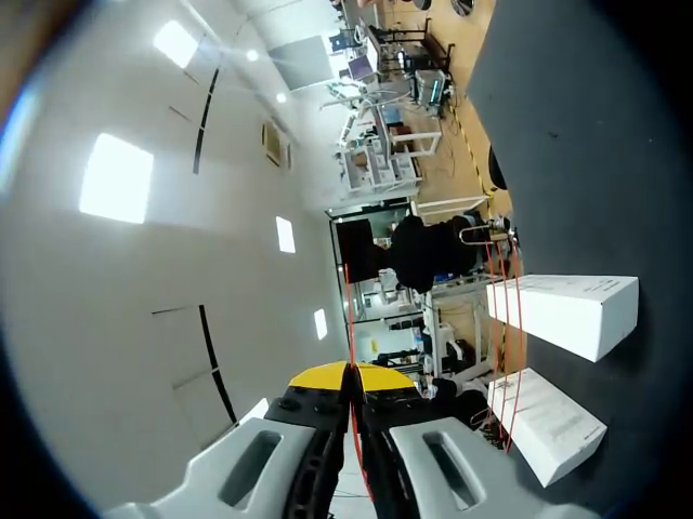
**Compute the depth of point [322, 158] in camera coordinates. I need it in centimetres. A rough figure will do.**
Somewhere near 472 cm.

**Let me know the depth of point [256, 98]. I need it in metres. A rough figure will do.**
I'd estimate 2.88 m.

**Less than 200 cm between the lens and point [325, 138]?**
no

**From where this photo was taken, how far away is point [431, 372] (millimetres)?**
It's 1845 mm away.

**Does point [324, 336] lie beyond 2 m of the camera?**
yes

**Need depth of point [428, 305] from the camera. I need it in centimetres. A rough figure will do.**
Depth: 183 cm.

